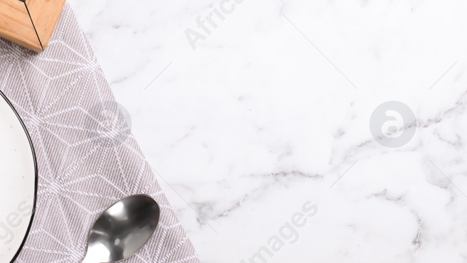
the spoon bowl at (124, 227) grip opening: 1.1 inches
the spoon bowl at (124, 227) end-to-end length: 1.8 inches
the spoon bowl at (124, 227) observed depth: 21.4 inches
